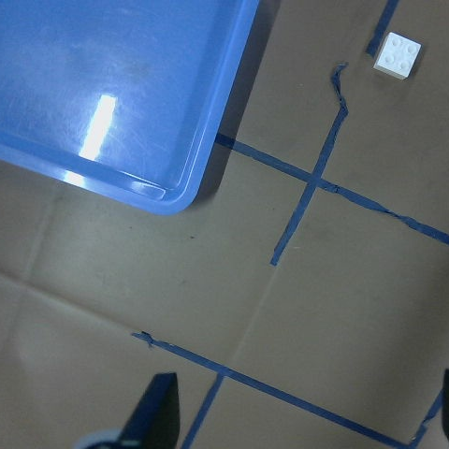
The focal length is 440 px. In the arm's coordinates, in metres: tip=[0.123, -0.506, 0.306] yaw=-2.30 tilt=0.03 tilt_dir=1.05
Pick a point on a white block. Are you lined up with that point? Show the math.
White block: at (398, 55)
Where the gripper would land: (296, 244)
Gap right in the image ≈ 0.098 m
Gap up in the image ≈ 0.184 m
Image right, in the arm's axes = (cos(yaw), sin(yaw)) = (cos(-2.30), sin(-2.30)) = (-0.666, -0.746)
Image up, in the arm's axes = (-sin(yaw), cos(yaw)) = (0.746, -0.666)
Move = gap right * image right + gap up * image up = 0.098 * (-0.666, -0.746) + 0.184 * (0.746, -0.666) = (0.072, -0.196) m
Goal = tip + move = (0.123, -0.506) + (0.072, -0.196) = (0.195, -0.702) m
Distance to move = sqrt(0.072^2 + (-0.196)^2) = 0.209 m
Lined up (within 0.02 m)? 0.209 >= 0.02, so no
